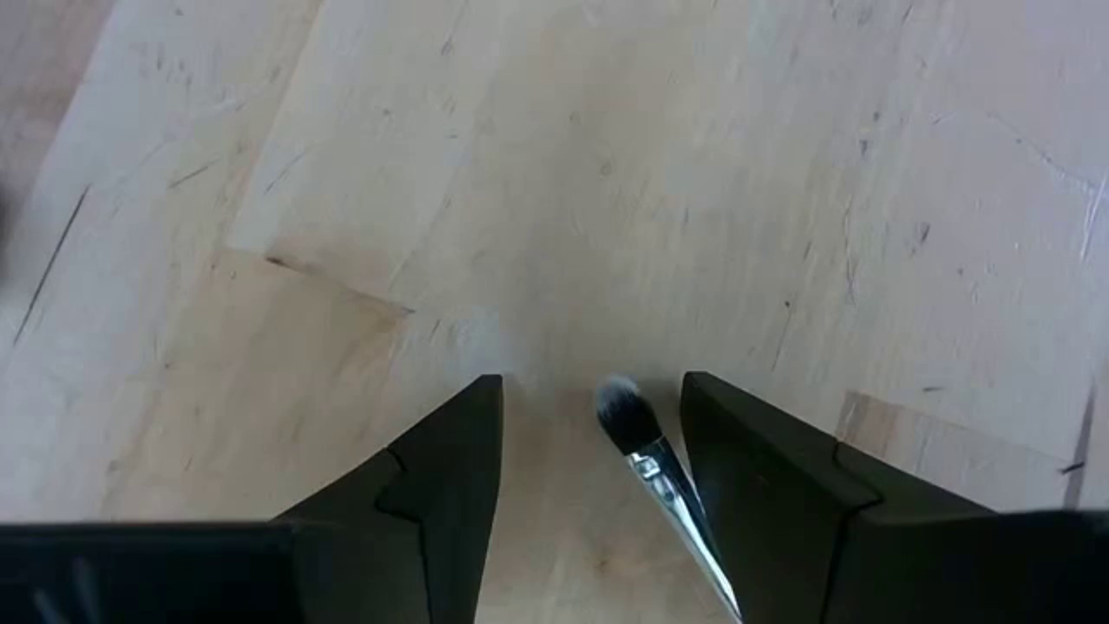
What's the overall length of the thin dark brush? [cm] ~1.5 cm
